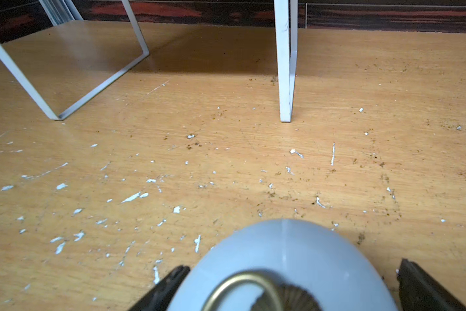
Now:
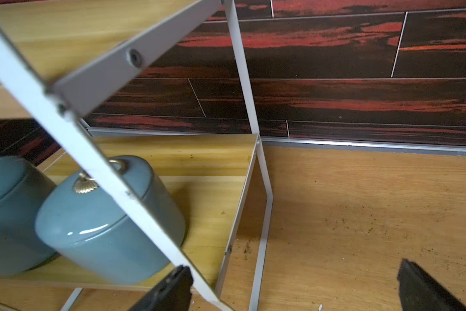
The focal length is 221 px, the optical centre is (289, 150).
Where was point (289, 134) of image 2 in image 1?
[306, 24]
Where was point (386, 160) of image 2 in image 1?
[412, 35]
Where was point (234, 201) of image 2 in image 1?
out of view
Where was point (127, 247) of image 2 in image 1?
out of view
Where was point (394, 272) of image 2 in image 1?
[435, 91]
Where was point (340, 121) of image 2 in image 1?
[364, 1]
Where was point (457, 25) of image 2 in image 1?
out of view
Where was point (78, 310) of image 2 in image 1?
[84, 114]
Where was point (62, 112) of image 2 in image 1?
moved
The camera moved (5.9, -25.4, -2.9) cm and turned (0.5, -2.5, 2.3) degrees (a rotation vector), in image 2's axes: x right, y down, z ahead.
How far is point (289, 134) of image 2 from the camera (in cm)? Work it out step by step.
In image 1: (306, 24)
Lens distortion: small, but non-square pixels can throw off triangulation
Estimated depth ≈ 58.1 cm
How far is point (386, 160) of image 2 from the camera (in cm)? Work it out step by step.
In image 1: (412, 35)
Lens distortion: small, but non-square pixels can throw off triangulation
Estimated depth ≈ 48.7 cm
